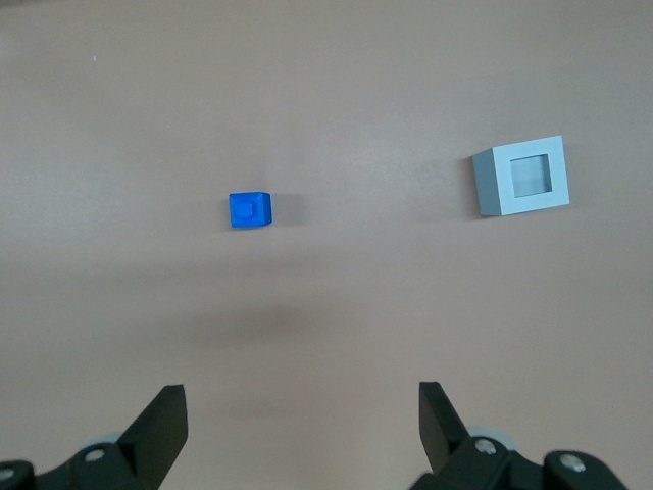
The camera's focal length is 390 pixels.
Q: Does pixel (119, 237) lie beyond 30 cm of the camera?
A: Yep.
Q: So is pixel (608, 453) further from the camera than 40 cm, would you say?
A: Yep.
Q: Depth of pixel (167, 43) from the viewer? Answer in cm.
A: 58 cm.
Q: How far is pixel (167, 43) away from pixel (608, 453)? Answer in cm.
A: 93 cm.
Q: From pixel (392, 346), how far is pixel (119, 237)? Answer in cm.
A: 46 cm.
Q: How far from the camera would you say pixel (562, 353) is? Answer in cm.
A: 61 cm.
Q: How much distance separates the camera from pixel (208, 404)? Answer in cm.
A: 62 cm.
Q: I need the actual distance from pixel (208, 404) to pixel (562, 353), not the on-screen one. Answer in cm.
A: 56 cm.
